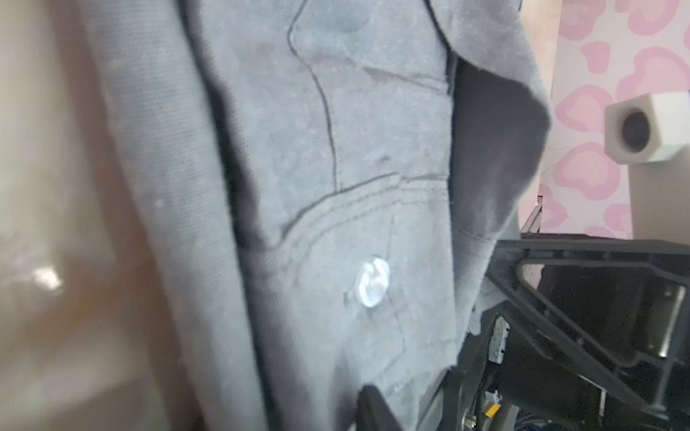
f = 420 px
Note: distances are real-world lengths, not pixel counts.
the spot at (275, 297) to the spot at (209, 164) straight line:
1.2 in
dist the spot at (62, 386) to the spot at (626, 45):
25.6 in
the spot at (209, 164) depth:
2.5 in
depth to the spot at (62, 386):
2.6 in
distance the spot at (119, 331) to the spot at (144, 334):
0.2 in
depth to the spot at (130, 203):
2.7 in
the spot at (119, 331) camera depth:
2.8 in
